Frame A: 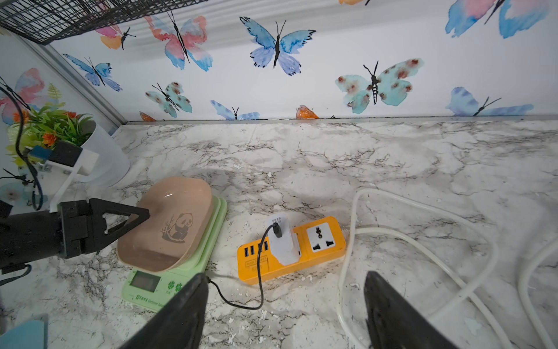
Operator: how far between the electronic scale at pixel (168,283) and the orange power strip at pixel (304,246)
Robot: 24 cm
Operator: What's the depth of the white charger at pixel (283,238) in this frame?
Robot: 24 cm
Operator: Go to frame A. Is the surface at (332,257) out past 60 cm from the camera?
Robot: No
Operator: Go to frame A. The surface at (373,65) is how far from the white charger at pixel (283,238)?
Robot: 34 cm
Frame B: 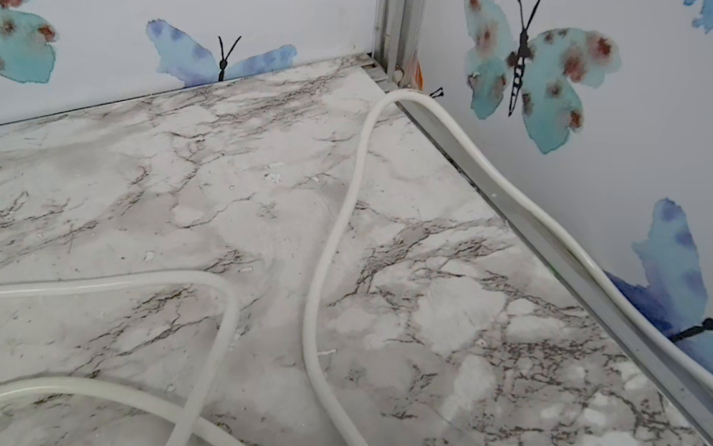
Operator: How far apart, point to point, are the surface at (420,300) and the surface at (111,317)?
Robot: 17 cm
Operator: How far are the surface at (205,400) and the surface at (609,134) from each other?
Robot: 31 cm
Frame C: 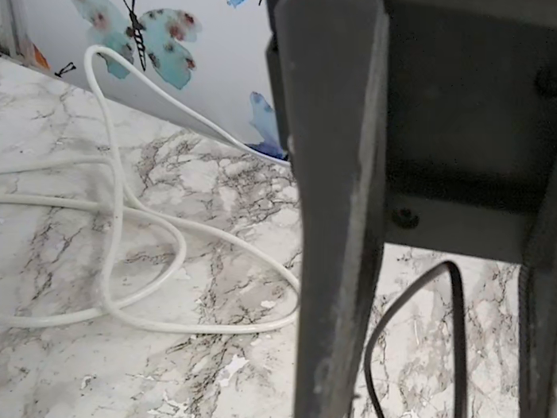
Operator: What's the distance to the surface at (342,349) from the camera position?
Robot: 8 cm
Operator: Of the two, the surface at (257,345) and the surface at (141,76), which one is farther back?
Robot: The surface at (141,76)
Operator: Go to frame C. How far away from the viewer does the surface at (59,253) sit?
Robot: 54 cm
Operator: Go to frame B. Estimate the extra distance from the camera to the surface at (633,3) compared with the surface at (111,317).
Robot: 7 cm
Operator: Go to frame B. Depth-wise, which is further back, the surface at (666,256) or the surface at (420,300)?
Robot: The surface at (666,256)
